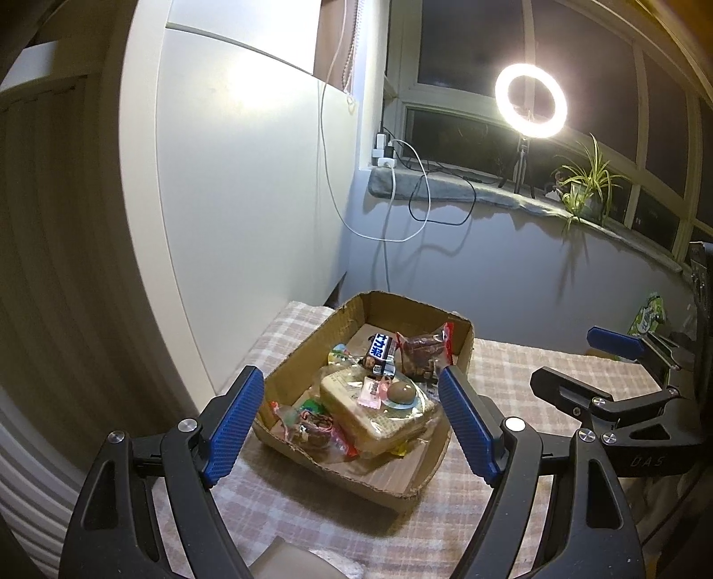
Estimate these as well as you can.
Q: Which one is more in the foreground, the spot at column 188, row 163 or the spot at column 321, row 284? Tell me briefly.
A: The nearer one is the spot at column 188, row 163.
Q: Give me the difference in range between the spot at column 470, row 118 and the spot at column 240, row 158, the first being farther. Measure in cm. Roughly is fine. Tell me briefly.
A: by 87 centimeters
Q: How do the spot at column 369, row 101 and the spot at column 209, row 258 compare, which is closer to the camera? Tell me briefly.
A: The spot at column 209, row 258, I think.
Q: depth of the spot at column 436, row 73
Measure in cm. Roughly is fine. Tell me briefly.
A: About 104 centimeters.
